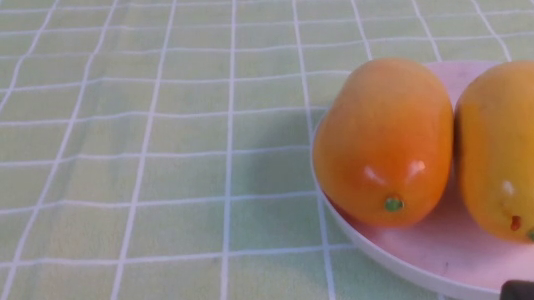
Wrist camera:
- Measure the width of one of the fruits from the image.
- approximately 6.5cm
